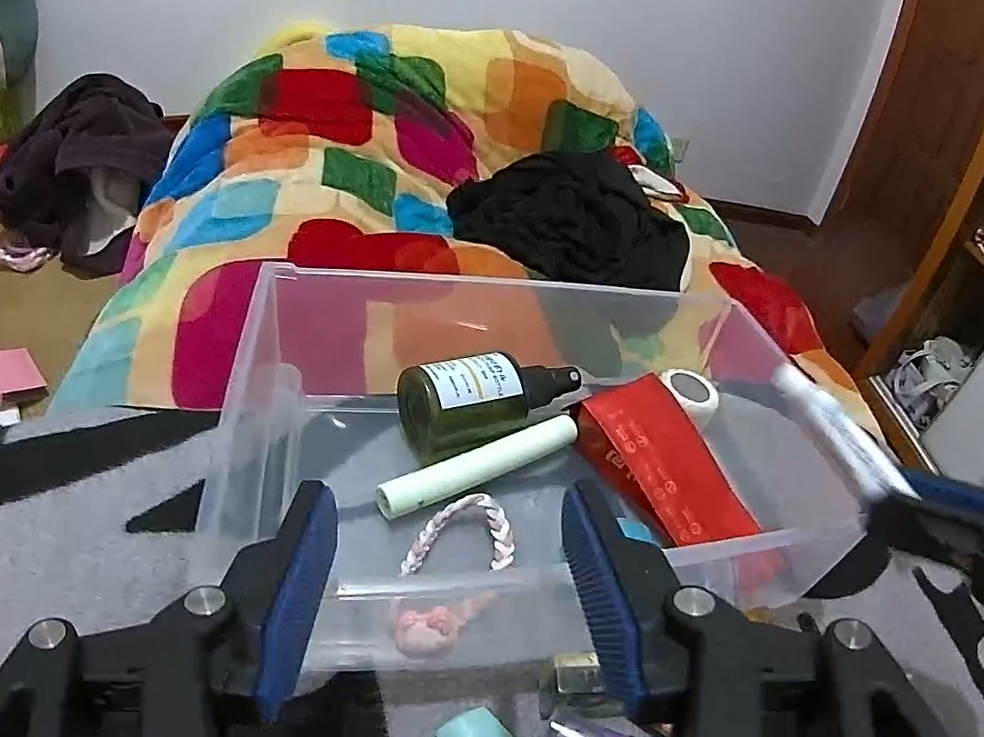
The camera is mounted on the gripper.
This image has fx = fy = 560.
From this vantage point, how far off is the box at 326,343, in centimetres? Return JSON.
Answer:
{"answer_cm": 26.9}
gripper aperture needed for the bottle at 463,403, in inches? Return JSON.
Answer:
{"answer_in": 1.6}
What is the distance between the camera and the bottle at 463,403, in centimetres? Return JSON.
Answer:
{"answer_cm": 24.4}
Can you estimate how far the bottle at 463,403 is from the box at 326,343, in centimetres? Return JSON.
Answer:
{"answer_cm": 7.6}
